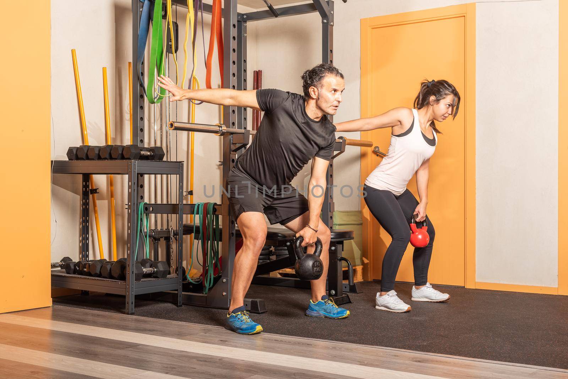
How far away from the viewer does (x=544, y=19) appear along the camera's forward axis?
4023 mm

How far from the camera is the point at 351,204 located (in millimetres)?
4840

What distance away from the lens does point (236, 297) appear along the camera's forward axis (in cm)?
278

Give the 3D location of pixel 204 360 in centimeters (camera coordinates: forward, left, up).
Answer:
(220, 31, -67)

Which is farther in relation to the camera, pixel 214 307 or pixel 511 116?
pixel 511 116

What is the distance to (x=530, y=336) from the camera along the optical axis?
107 inches

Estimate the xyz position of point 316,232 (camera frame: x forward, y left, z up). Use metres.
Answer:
(2.96, -0.17, -0.23)

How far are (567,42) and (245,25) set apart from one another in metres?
2.33

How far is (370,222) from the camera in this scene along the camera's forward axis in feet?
15.6

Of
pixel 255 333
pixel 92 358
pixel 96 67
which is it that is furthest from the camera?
pixel 96 67

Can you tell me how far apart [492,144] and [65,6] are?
10.5 feet

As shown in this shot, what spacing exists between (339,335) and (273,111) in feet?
3.76

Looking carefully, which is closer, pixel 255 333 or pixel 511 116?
pixel 255 333

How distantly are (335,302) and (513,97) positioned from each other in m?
2.04

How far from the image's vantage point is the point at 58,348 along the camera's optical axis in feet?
7.68

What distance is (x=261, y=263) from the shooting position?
3982mm

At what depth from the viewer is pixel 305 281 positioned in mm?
4160

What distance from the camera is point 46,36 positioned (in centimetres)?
326

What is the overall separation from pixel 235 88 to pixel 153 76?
59 centimetres

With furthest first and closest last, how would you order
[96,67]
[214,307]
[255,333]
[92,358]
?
1. [96,67]
2. [214,307]
3. [255,333]
4. [92,358]

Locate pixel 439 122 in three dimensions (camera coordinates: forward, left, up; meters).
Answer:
(4.32, -1.20, 0.52)

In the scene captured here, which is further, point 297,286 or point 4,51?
point 297,286

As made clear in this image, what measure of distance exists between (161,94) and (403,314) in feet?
6.51
